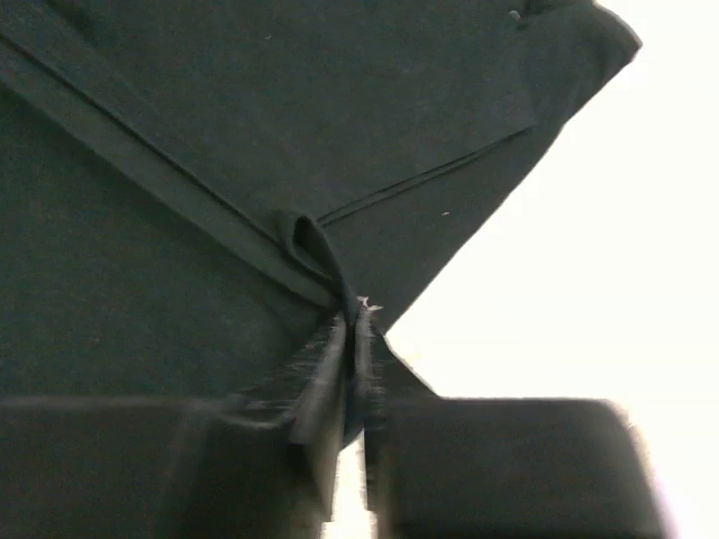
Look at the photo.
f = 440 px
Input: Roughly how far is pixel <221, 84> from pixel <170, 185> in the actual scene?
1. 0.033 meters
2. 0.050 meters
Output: 2.
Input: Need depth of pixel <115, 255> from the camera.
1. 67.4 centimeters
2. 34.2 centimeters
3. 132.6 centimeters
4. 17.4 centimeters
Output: 4.
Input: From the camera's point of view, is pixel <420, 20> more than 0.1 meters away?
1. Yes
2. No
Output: 1.
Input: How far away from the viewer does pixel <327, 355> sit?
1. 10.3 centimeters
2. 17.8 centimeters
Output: 1.
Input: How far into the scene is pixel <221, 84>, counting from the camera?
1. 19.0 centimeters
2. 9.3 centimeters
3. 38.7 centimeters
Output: 1.
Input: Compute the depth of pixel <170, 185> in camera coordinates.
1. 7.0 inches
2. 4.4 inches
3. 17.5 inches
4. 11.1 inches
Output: 1.
